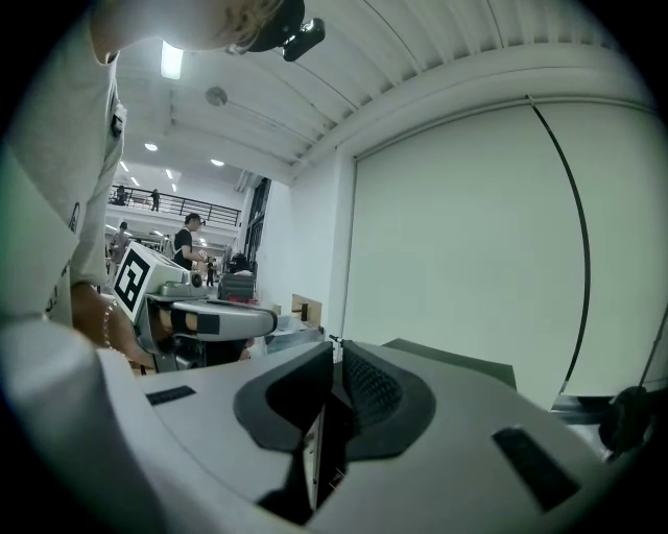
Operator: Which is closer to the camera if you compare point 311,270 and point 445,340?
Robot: The nearer one is point 445,340.
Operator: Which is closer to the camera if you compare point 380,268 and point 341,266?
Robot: The nearer one is point 380,268.
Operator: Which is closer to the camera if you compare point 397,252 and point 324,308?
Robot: The nearer one is point 397,252.
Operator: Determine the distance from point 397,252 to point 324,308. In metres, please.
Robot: Estimated: 0.8m.
